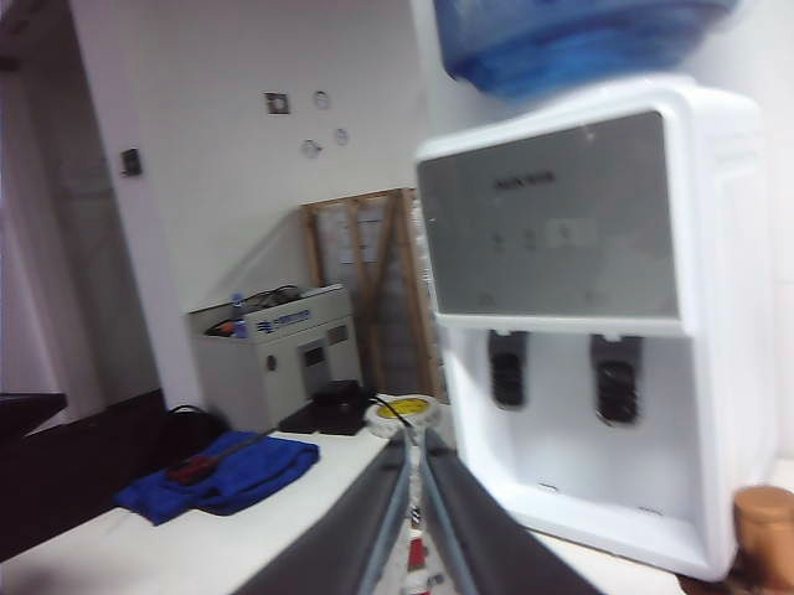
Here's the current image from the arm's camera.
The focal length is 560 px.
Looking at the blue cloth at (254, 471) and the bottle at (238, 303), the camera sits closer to the blue cloth.
